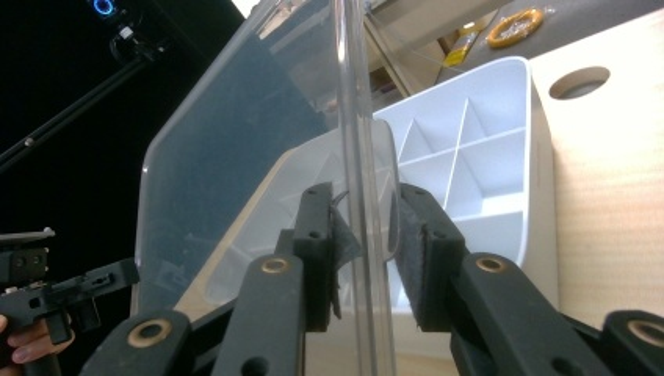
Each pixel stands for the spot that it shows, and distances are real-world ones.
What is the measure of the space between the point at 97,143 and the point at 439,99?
4.328ft

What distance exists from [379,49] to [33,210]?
1613mm

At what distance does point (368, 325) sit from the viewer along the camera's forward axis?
0.084m

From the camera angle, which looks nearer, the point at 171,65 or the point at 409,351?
the point at 409,351

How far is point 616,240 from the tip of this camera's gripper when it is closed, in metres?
0.203

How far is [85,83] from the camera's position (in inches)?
48.99

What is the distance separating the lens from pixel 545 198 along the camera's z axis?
0.724 feet

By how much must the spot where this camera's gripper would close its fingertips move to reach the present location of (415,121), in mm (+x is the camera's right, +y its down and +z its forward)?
(80, -77, 248)

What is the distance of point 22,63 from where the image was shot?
3.689 ft

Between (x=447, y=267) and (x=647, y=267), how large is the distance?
7.84 inches

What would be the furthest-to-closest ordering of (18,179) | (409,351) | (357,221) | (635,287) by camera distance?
1. (18,179)
2. (409,351)
3. (635,287)
4. (357,221)

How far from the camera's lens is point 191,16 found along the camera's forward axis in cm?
153.1

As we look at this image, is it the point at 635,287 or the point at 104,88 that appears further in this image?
the point at 104,88

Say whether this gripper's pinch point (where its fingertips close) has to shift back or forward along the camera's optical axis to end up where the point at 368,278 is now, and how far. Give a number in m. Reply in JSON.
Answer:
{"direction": "back", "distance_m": 0.027}

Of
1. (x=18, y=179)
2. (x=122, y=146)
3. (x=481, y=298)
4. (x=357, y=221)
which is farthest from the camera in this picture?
(x=122, y=146)

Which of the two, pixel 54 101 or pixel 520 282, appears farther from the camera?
pixel 54 101

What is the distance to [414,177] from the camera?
0.322 m

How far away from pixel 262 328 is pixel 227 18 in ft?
6.089

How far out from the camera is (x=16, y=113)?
1097mm

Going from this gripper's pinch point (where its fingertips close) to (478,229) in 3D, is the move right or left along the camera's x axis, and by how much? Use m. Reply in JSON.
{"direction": "right", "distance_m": 0.085}

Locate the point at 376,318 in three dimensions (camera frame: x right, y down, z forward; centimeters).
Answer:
(1.1, 3.2, 8.4)

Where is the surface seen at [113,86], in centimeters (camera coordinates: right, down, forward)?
(-83.4, -38.6, 129.4)

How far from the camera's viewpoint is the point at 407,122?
14.36 inches

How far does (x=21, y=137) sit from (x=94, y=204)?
298 millimetres

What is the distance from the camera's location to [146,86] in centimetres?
138.5

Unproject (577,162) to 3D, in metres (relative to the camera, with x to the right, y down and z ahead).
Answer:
(0.197, -0.020, 0.271)

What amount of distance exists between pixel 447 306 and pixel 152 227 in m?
0.314
